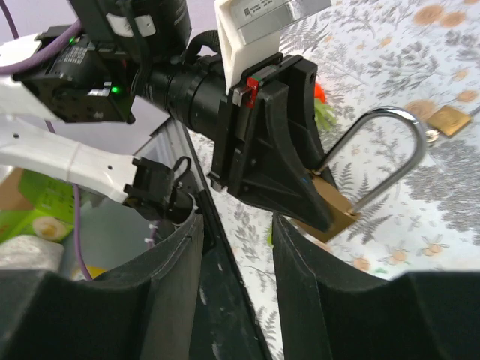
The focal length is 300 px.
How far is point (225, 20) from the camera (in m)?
0.157
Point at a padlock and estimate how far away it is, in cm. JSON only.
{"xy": [346, 214], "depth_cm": 21.9}
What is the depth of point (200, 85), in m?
0.217
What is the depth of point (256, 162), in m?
0.218
